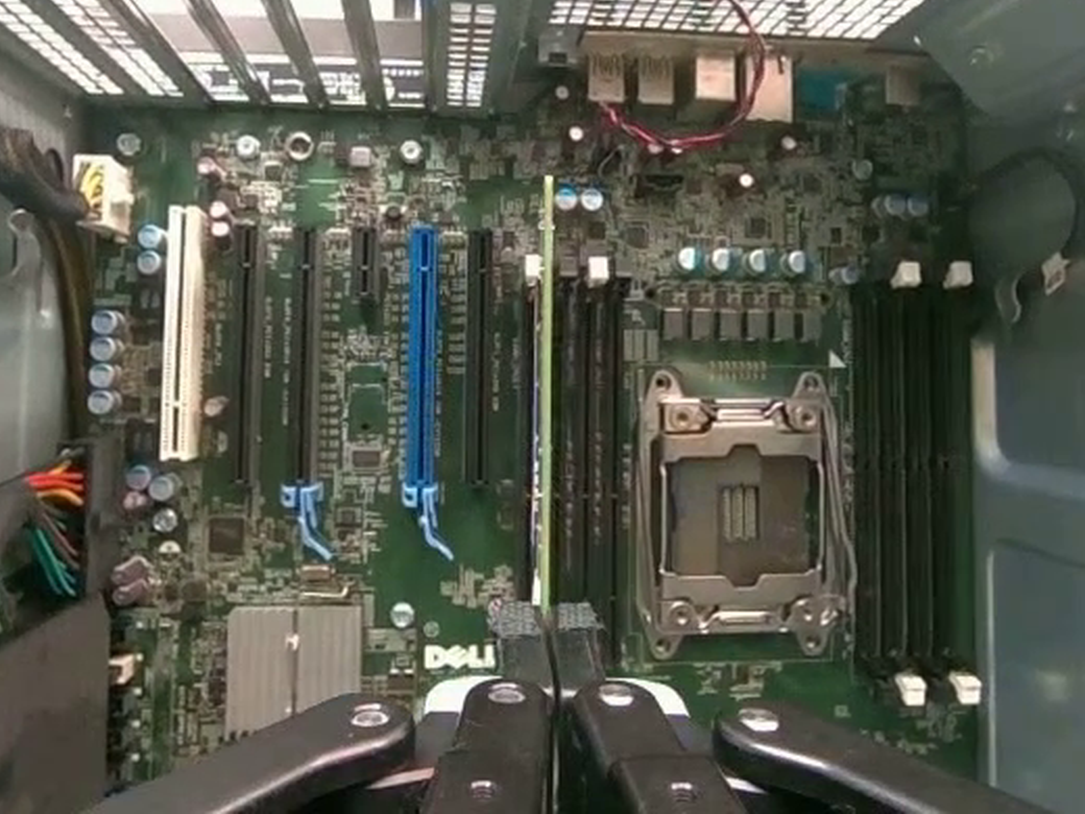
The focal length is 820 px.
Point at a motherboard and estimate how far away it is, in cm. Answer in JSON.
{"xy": [432, 374], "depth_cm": 28.9}
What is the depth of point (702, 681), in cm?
29.5
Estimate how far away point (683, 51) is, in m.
0.283
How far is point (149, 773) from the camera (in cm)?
27.8
